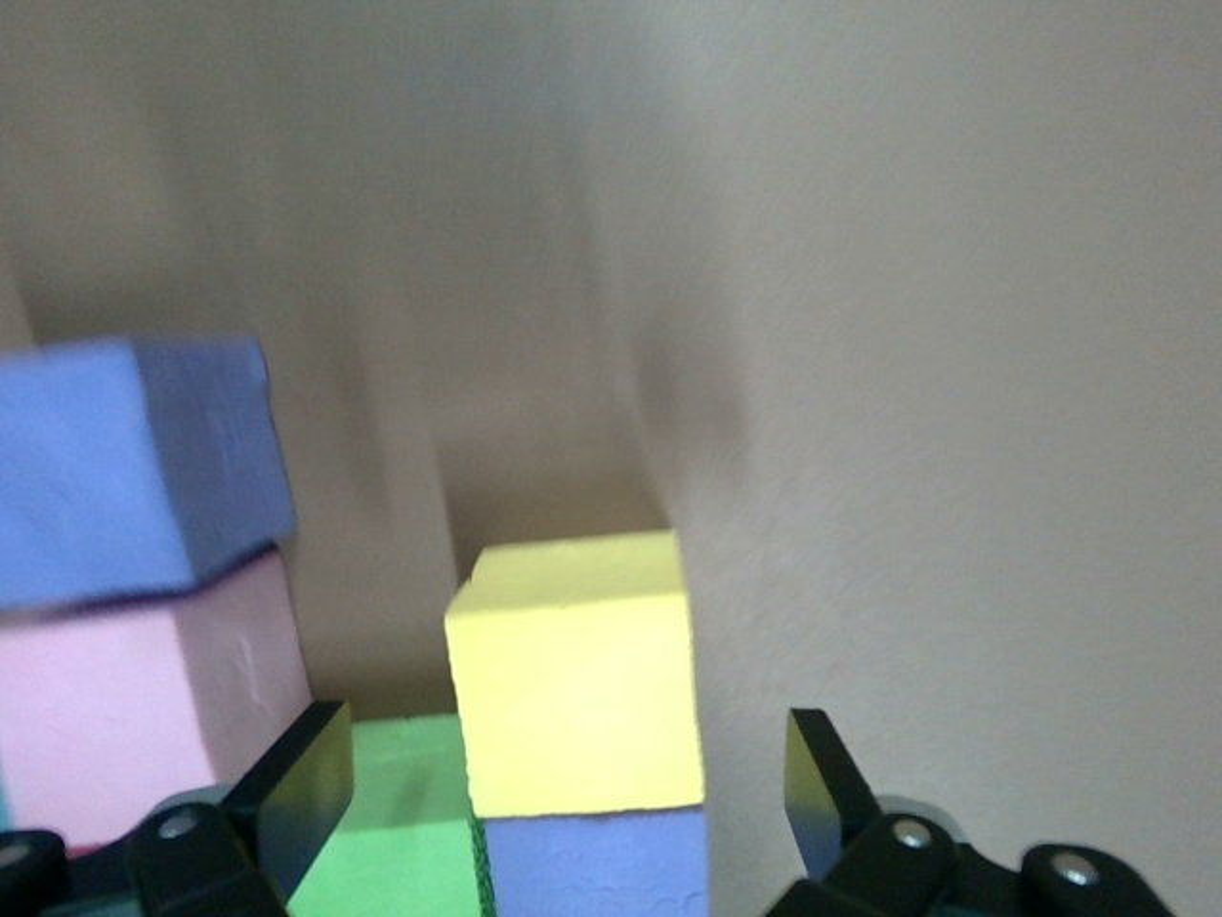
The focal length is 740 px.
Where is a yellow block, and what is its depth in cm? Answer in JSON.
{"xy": [566, 631], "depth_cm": 17.2}
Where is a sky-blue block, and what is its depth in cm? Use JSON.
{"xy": [142, 463], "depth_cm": 17.9}
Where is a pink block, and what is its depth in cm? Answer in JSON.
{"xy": [138, 702], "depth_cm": 19.0}
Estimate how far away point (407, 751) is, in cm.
22.8
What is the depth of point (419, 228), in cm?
22.4
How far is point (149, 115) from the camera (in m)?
0.22
